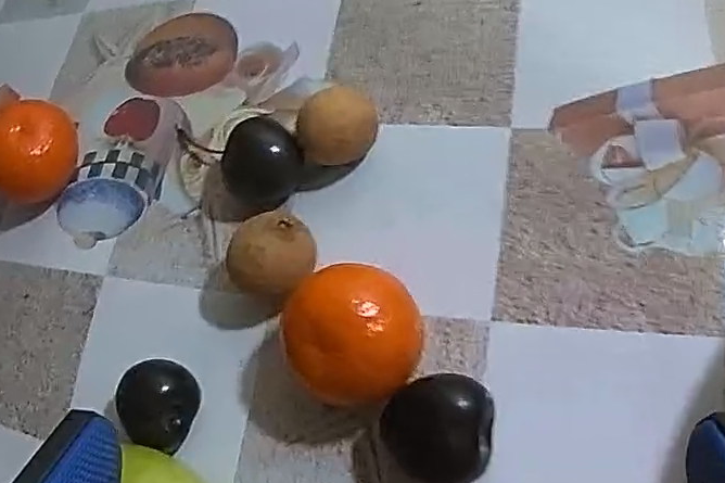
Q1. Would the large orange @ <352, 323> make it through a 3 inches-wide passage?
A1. yep

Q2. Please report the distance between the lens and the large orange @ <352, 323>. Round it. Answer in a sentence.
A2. The camera is separated from the large orange @ <352, 323> by 6 inches.

